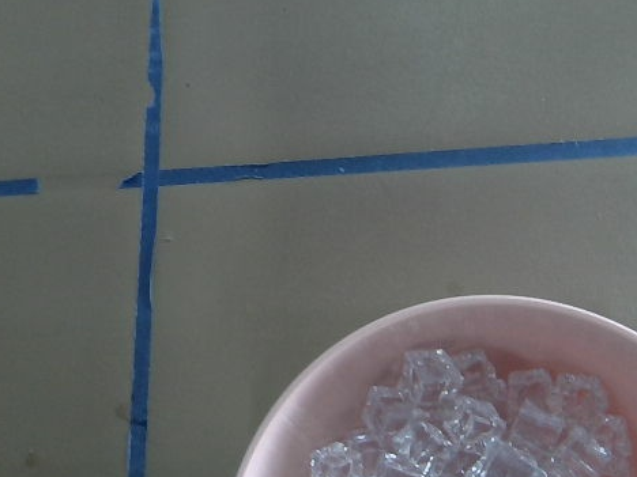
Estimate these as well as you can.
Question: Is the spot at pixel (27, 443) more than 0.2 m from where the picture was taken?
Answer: Yes

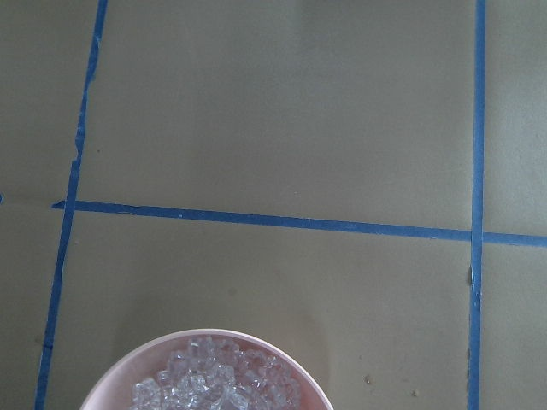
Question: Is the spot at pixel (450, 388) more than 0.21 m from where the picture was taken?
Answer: Yes

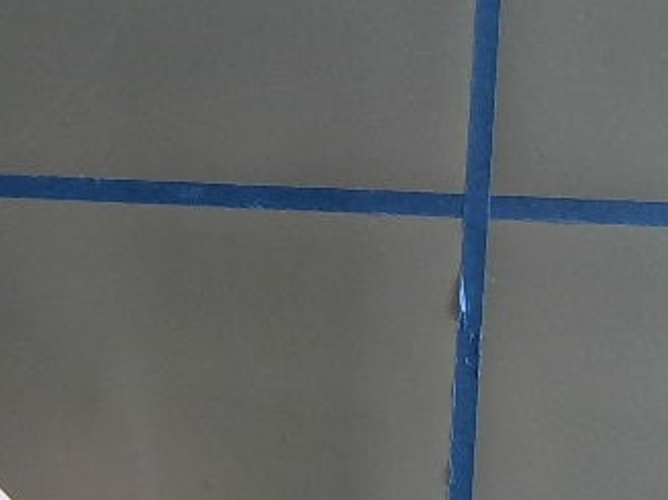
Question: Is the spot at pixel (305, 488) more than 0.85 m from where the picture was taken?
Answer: No

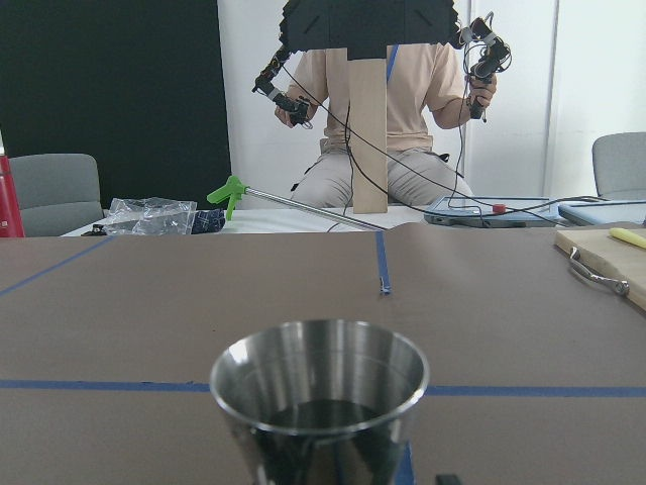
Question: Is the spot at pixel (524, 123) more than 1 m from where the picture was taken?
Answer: Yes

